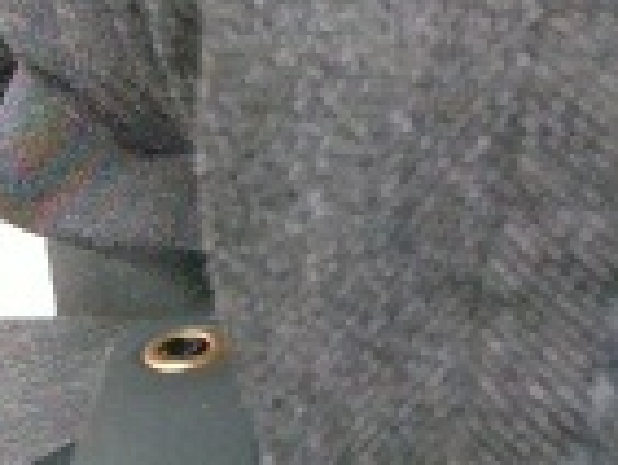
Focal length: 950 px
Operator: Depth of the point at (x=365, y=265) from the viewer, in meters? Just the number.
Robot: 0.058
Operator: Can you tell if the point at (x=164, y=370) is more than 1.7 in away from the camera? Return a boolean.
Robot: True
